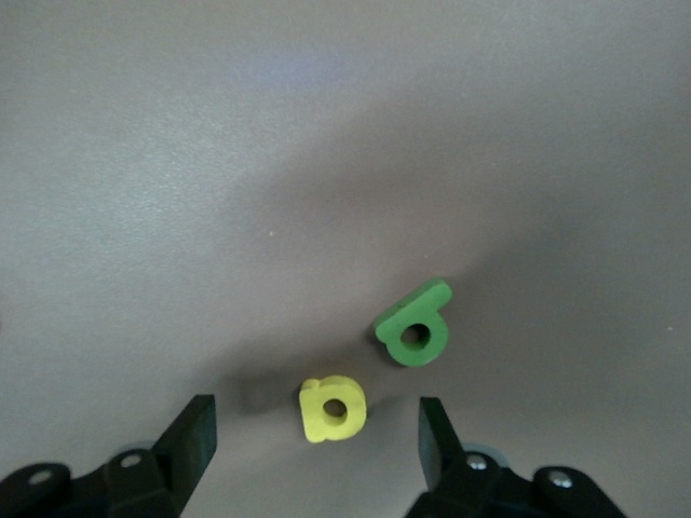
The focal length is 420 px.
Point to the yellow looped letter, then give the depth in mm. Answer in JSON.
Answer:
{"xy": [333, 408], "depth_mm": 169}

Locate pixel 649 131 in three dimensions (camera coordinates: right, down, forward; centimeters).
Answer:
(11.0, -4.8, 15.2)

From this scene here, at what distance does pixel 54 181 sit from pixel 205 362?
0.286ft

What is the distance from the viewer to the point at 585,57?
0.481 feet

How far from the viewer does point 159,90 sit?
146mm

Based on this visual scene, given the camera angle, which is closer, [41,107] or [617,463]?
[41,107]

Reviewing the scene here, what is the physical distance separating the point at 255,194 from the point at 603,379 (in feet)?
0.52

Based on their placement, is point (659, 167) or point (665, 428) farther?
point (665, 428)

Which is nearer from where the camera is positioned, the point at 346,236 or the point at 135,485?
the point at 135,485

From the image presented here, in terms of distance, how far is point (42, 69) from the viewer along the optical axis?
0.14 metres

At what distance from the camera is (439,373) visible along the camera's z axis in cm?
16.8

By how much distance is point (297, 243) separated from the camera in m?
0.16

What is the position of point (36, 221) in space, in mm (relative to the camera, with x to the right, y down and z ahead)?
(-116, -15, 154)

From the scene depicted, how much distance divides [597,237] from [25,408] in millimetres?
237

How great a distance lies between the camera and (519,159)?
15.3cm

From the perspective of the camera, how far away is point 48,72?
145 mm

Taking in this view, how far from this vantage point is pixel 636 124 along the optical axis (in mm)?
151

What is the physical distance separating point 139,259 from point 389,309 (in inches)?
3.81
